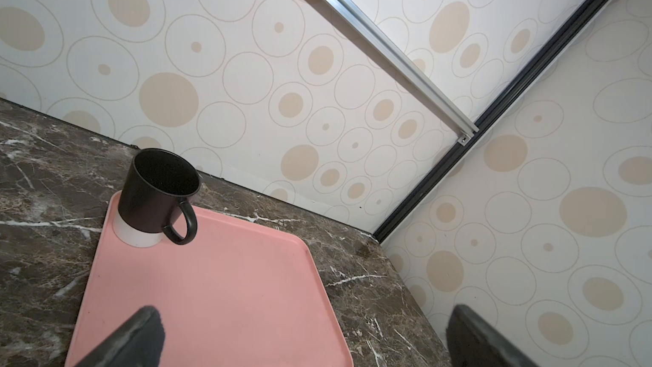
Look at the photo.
<question>Would pulling the matte black tapered mug to the right bring it closer to the centre of the photo?</question>
<answer>yes</answer>
<question>Pushing the matte black tapered mug leftward: does that bring it nearer the image centre?</question>
<answer>no</answer>
